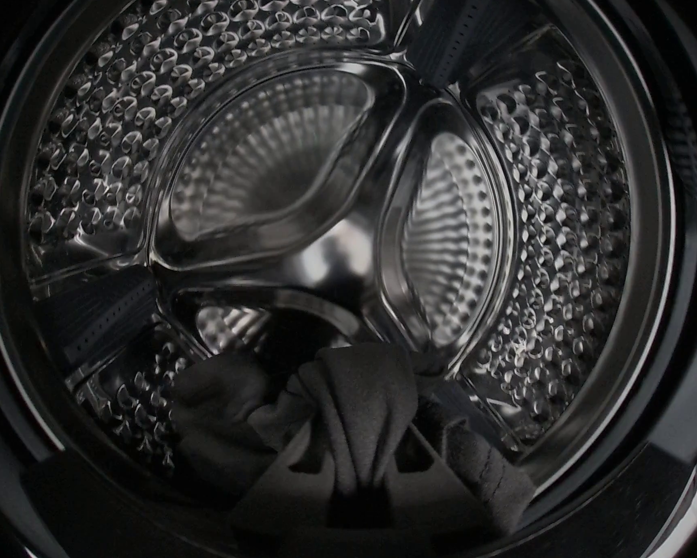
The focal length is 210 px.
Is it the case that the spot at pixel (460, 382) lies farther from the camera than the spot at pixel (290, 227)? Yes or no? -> Yes.
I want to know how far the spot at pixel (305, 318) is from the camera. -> 24.4cm.
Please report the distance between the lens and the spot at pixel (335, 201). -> 20.4cm.
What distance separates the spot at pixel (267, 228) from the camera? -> 21.2cm.
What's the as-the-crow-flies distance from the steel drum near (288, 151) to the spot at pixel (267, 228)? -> 9.1cm.
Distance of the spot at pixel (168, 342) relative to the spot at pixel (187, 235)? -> 14.2cm.
